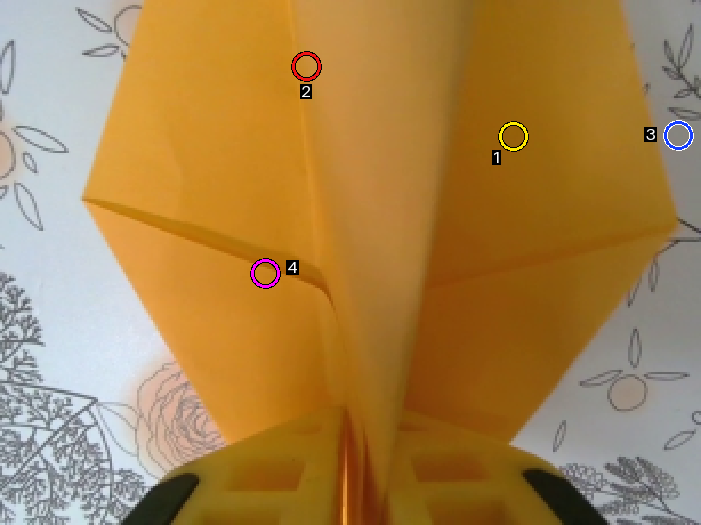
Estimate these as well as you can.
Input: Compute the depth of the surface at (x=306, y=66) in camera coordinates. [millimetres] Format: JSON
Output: {"value_mm": 78}
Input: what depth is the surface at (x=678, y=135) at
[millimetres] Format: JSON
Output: {"value_mm": 86}
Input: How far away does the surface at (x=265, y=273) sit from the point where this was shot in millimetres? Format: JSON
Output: {"value_mm": 88}
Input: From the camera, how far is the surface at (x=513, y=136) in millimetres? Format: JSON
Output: {"value_mm": 84}
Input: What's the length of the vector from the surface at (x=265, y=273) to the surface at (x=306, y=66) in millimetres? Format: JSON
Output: {"value_mm": 41}
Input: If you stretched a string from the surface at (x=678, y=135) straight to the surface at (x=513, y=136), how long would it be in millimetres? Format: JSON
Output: {"value_mm": 34}
